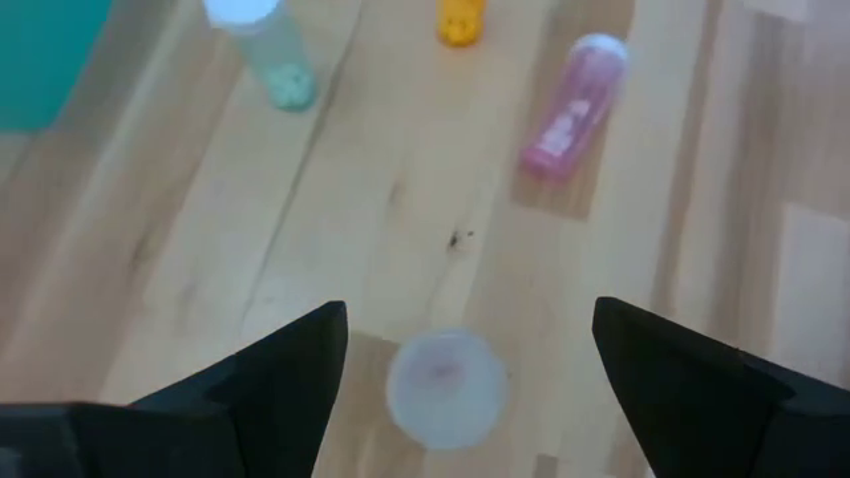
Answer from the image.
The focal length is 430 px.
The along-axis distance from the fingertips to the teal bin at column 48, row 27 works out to 105 millimeters.
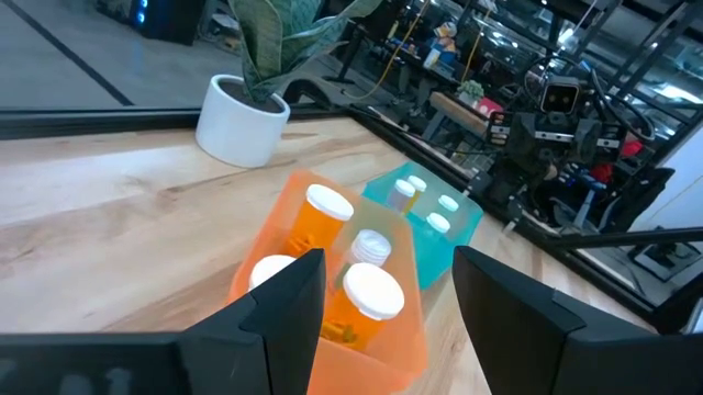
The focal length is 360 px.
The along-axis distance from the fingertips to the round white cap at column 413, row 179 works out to 384 millimeters.
